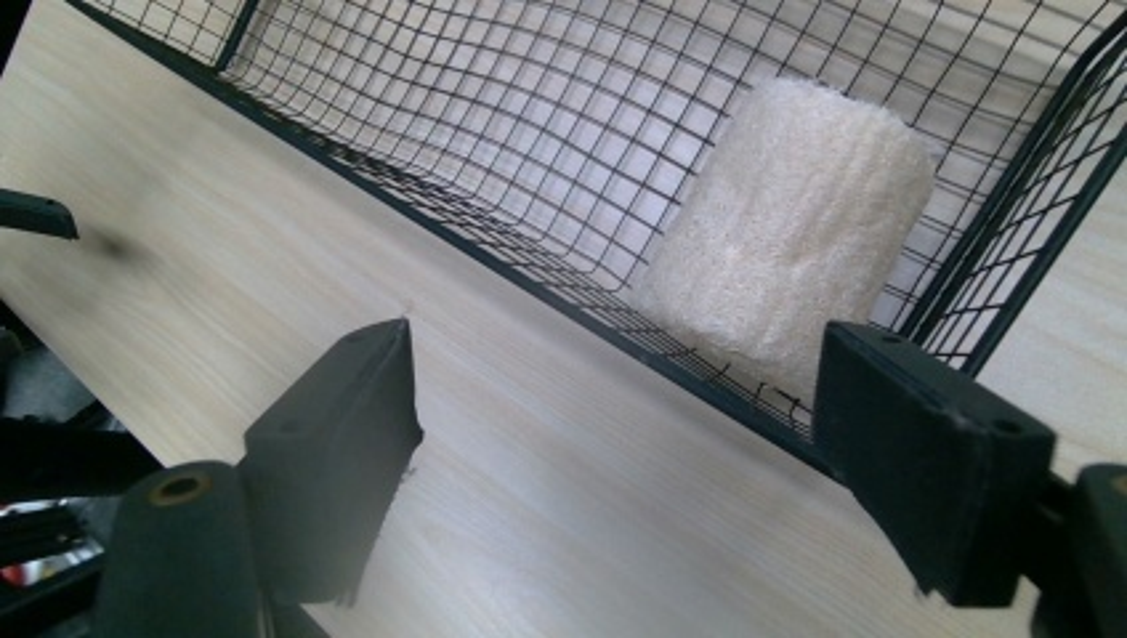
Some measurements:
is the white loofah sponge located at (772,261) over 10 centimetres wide no
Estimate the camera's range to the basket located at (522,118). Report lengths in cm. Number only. 25.2
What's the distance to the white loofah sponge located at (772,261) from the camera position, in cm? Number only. 15.1
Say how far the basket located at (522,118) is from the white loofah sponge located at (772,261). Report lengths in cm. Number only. 14.4
